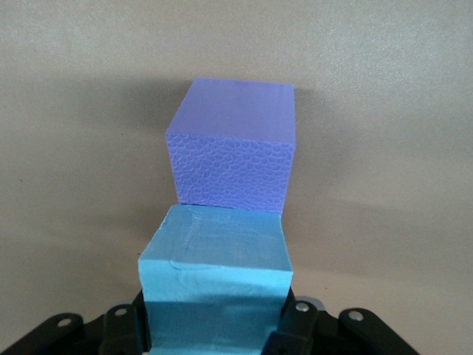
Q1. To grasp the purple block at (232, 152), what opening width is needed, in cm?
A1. Approximately 5.7 cm.

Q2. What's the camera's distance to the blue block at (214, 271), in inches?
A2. Around 4.3 in.

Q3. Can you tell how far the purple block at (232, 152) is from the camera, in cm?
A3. That's 12.7 cm.

